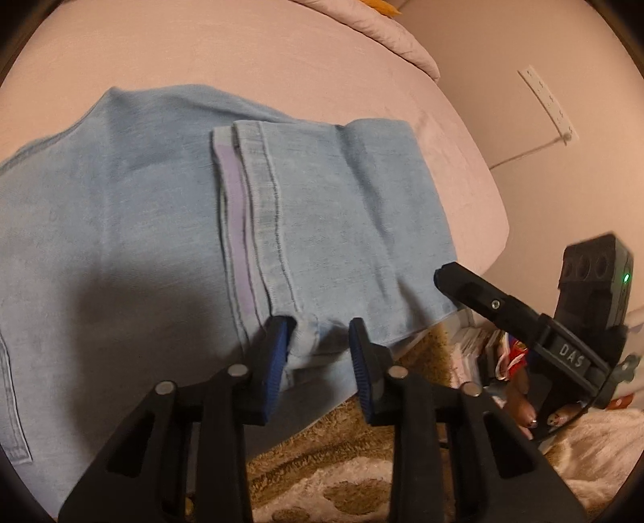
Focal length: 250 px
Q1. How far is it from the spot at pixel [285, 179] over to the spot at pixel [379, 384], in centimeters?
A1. 11.3 cm

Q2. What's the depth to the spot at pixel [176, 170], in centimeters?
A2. 10.2 cm

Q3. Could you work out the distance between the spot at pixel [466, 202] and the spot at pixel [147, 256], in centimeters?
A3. 41.0 cm

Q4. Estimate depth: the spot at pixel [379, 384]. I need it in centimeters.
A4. 7.4 cm

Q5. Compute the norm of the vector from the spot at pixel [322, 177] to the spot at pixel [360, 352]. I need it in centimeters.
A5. 10.9 cm

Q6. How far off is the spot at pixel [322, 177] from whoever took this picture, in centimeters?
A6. 15.1 cm

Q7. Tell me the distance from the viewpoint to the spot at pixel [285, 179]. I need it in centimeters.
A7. 13.3 cm

